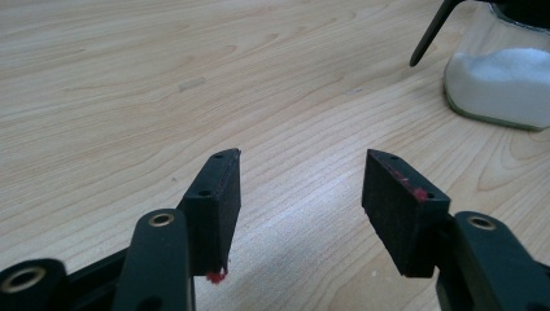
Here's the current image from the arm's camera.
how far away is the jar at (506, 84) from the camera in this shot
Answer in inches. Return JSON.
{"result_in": 7.2}
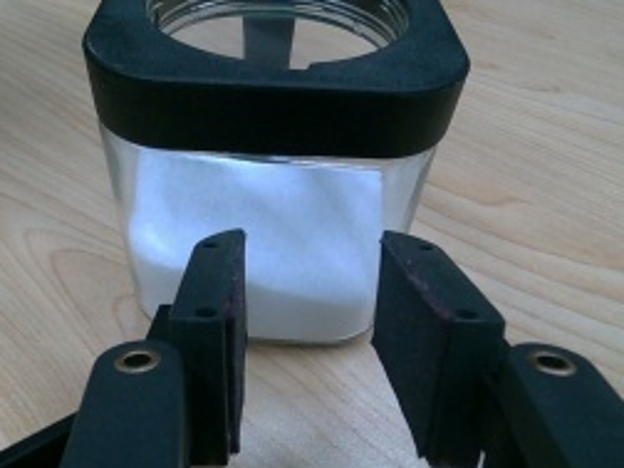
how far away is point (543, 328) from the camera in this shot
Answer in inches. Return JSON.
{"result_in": 6.5}
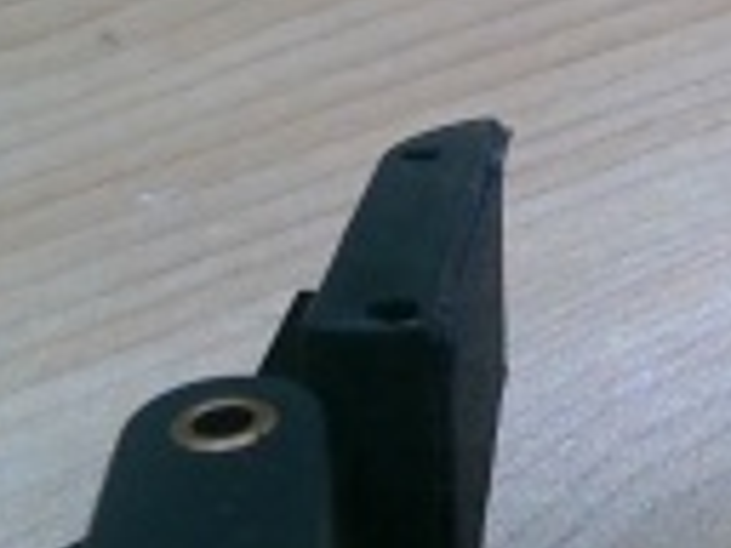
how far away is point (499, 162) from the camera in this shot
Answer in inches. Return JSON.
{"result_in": 3.8}
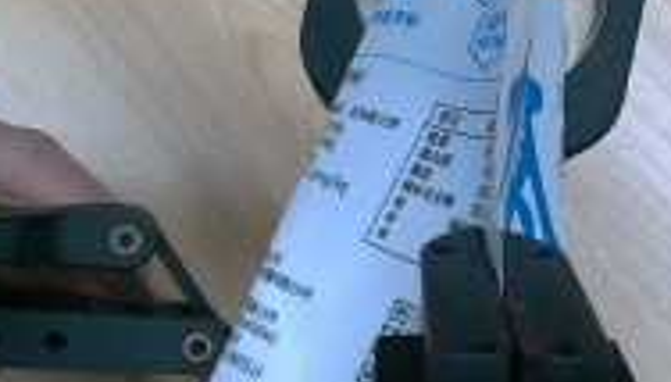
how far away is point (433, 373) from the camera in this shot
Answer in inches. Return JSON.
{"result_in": 3.0}
